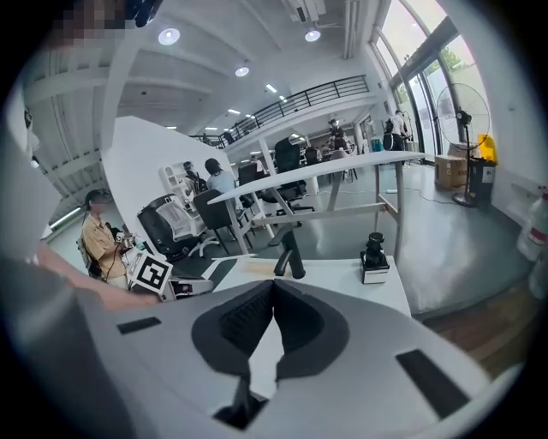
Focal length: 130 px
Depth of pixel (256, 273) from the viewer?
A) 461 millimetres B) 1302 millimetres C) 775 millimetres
A

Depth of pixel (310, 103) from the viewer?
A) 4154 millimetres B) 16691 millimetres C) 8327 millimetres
A

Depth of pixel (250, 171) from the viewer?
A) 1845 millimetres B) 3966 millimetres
A

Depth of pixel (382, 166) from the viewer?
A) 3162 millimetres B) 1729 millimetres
A

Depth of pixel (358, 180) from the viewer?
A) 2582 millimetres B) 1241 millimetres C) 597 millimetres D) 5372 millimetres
A

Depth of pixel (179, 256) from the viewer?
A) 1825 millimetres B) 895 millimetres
A

